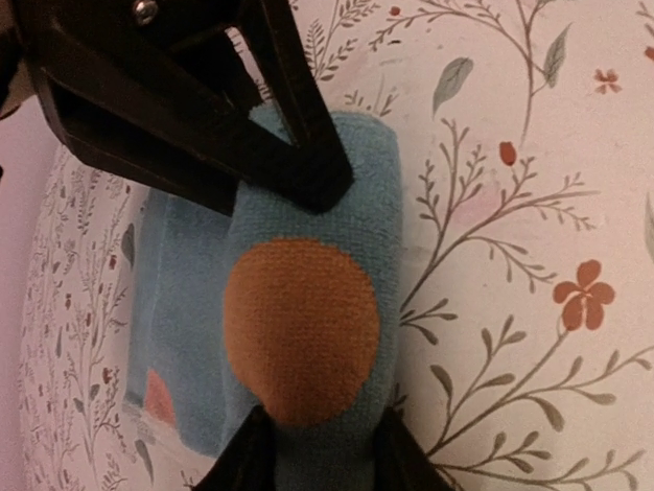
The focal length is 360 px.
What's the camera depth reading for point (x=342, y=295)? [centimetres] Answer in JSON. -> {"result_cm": 7.7}
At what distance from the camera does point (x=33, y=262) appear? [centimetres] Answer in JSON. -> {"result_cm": 36.7}
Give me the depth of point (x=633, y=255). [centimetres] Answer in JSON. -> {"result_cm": 7.2}
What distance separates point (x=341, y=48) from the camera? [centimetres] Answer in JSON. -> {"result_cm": 14.4}
